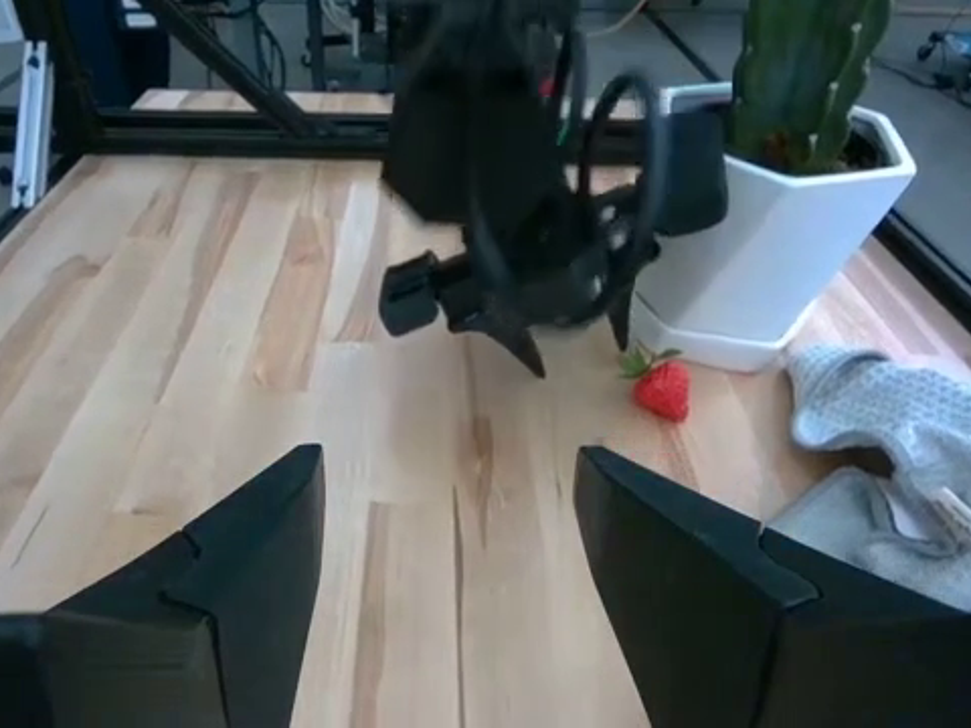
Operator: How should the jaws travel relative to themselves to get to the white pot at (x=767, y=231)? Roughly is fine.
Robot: Right: 175 mm; up: 1 mm; forward: 242 mm.
